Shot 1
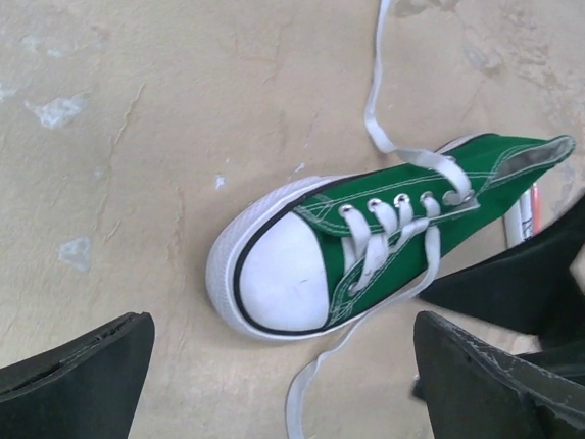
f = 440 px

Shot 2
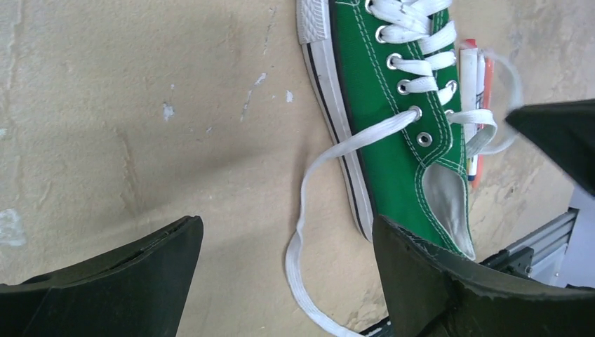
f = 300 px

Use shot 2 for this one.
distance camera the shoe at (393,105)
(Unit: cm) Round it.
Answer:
18
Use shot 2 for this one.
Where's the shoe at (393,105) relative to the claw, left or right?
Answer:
right
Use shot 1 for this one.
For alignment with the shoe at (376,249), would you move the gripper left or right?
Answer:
right
